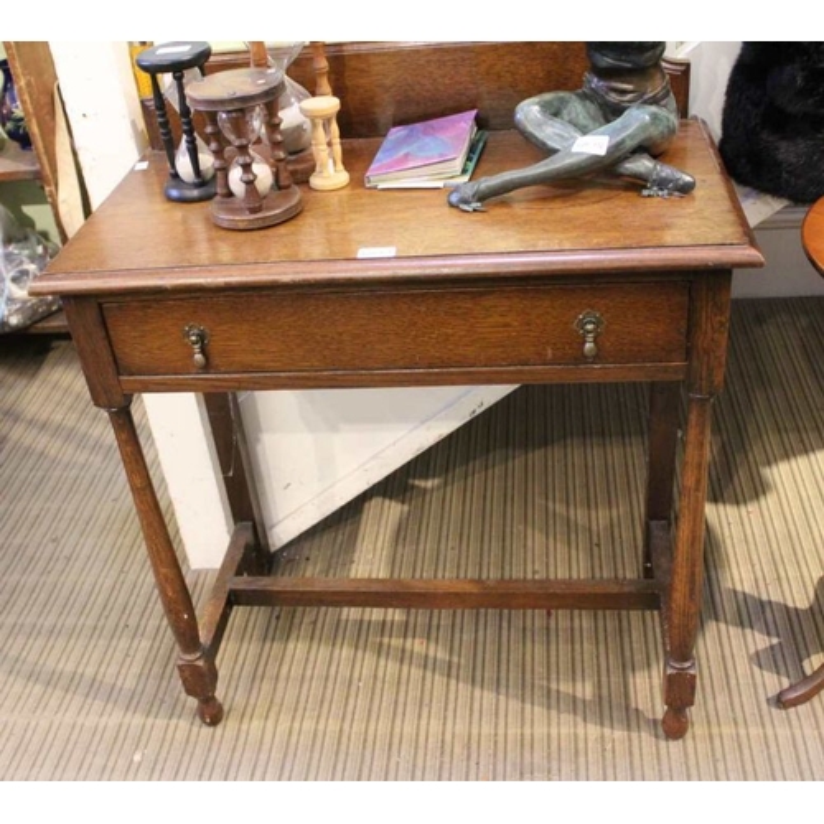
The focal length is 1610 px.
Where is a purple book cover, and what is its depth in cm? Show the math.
Pixel: (424, 145)
Edges: (366, 173), (473, 127)
Apparent size = √((473 - 366)² + (173 - 127)²) = 116 px
True size ≈ 14.9 cm
Distance = focal length × true size / apparent size = 1610 × 14.9 / 116 = 206.8 cm
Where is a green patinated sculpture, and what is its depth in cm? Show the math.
Pixel: (597, 126)
Edges: (449, 201), (669, 89)
Apparent size = √((669 - 449)² + (201 - 89)²) = 247 px
True size ≈ 30.5 cm
Distance = focal length × true size / apparent size = 1610 × 30.5 / 247 = 198.8 cm
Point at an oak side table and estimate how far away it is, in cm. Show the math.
Pixel: (462, 333)
Edges: (76, 343), (724, 358)
Apparent size = √((724 - 76)² + (358 - 343)²) = 648 px
True size ≈ 77.0 cm
Distance = focal length × true size / apparent size = 1610 × 77.0 / 648 = 191.3 cm
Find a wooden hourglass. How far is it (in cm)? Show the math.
Pixel: (244, 150)
Edges: (233, 70), (261, 228)
Apparent size = √((261 - 233)² + (228 - 70)²) = 160 px
True size ≈ 19.3 cm
Distance = focal length × true size / apparent size = 1610 × 19.3 / 160 = 194.2 cm
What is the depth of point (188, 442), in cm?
244.6
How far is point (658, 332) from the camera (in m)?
1.887
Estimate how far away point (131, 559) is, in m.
2.661
